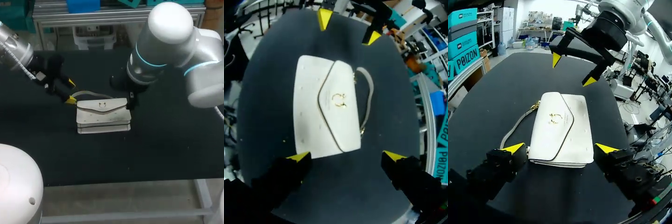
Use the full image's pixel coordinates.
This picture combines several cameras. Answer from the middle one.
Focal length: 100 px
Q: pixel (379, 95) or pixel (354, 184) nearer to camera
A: Pixel (354, 184).
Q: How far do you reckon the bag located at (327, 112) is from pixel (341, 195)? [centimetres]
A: 22.6 cm.
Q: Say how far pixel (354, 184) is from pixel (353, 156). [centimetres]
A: 8.8 cm.
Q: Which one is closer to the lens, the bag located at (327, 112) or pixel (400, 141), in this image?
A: The bag located at (327, 112).
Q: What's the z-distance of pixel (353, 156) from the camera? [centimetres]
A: 23.0 cm.
